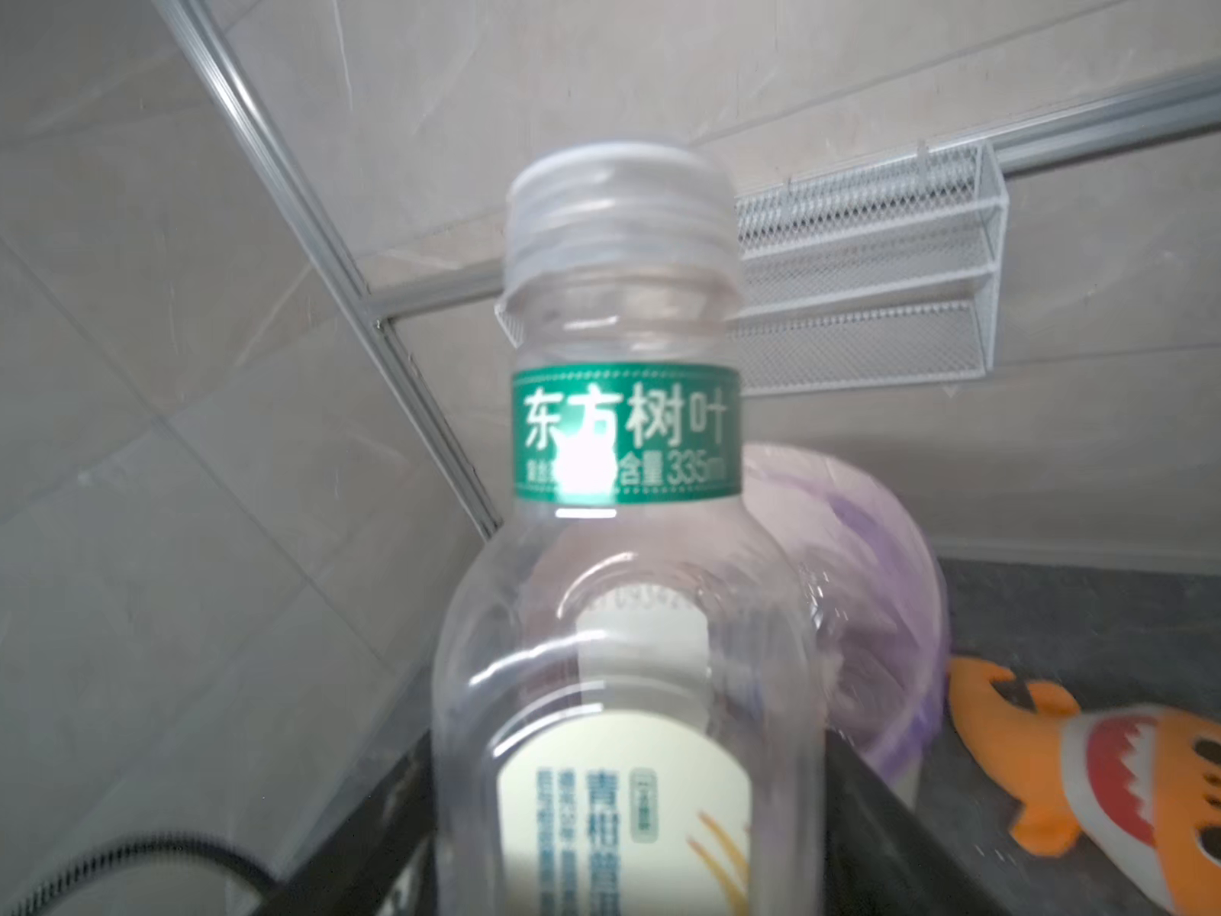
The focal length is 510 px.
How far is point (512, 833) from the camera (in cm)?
7.6
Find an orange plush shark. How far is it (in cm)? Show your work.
Location: (1145, 777)
Opposite edges: (1103, 849), (1163, 706)
Span in the image = √((1163 − 1103)² + (849 − 706)²) = 155 px
True span ≈ 10.5 cm
Distance = focal length × true span / span in the image = 510 × 10.5 / 155 = 34.5 cm
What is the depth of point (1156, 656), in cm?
47.3
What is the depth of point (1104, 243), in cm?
41.6
